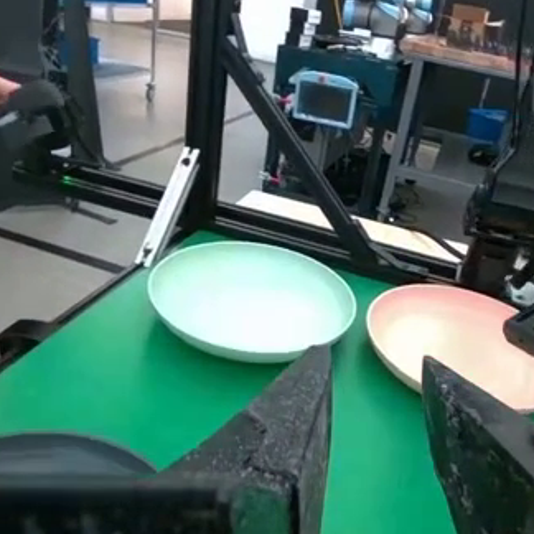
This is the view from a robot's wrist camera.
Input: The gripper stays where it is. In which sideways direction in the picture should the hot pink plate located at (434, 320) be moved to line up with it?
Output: left
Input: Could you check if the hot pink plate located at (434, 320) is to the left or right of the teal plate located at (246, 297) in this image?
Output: right
